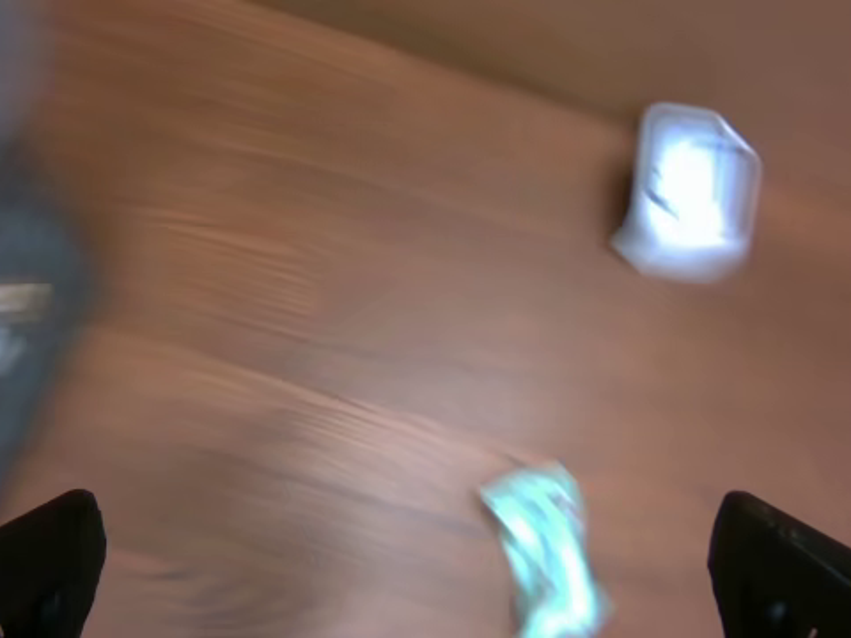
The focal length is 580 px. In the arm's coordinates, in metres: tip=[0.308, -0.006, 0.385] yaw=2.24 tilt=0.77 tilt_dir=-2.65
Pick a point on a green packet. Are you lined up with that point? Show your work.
Green packet: at (534, 502)
Where the gripper would land if lowered straight down: (312, 501)
Error right in the image: about 0.189 m
Error up in the image: about 0.001 m
Image right, in the arm's axes = (cos(yaw), sin(yaw)) = (cos(2.24), sin(2.24)) = (-0.620, 0.784)
Image up, in the arm's axes = (-sin(yaw), cos(yaw)) = (-0.784, -0.620)
Move = error right * image right + error up * image up = 0.189 * (-0.620, 0.784) + 0.001 * (-0.784, -0.620) = (-0.118, 0.148) m
Target = tip + move = (0.308, -0.006) + (-0.118, 0.148) = (0.190, 0.142) m
Length of the move = sqrt((-0.118)^2 + 0.148^2) = 0.189 m
Lined up (within 0.02 m)? 0.189 >= 0.02, so no
